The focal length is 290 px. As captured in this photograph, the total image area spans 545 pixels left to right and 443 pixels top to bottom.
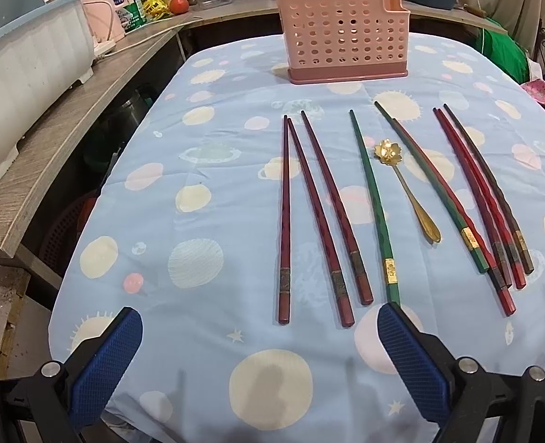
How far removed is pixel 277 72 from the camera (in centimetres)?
41.3

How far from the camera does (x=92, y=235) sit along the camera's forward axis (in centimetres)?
25.6

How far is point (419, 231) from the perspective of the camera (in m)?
0.209

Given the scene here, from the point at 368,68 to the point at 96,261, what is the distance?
420mm

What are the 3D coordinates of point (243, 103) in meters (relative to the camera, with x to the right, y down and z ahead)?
(-0.038, -0.158, 0.362)

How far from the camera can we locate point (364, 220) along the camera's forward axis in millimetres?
222

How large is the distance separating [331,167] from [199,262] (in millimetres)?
147

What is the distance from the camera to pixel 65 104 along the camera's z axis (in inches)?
13.98

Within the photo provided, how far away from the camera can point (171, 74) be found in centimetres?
76.5

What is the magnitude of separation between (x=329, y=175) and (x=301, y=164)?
32 mm

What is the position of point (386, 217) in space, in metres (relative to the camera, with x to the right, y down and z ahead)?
(0.092, -0.004, 0.222)

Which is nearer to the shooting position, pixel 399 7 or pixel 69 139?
pixel 69 139

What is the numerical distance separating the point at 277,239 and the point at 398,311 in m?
0.134

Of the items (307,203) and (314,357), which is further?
(307,203)

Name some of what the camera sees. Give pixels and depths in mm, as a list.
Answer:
- blue tablecloth [210, 209]: 253 mm
- gold spoon [407, 190]: 235 mm
- pink perforated holder [343, 42]: 328 mm
- wooden shelf [69, 143]: 269 mm

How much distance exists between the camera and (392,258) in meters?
0.194

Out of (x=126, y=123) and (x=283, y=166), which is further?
(x=126, y=123)

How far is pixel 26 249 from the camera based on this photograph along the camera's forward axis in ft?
0.793
